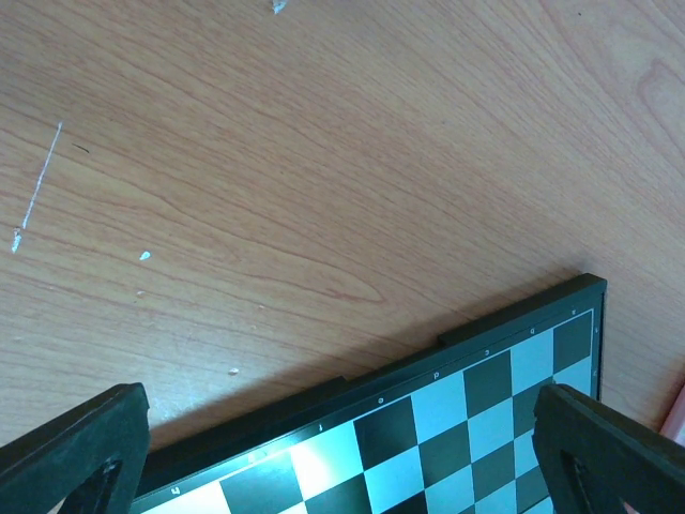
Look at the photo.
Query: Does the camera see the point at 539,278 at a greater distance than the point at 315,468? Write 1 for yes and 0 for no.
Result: 1
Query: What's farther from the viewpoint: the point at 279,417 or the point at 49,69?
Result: point at 279,417
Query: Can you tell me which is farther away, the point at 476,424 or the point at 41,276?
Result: point at 476,424
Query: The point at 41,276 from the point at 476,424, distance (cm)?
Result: 21.5
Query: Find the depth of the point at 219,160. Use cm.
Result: 15.9
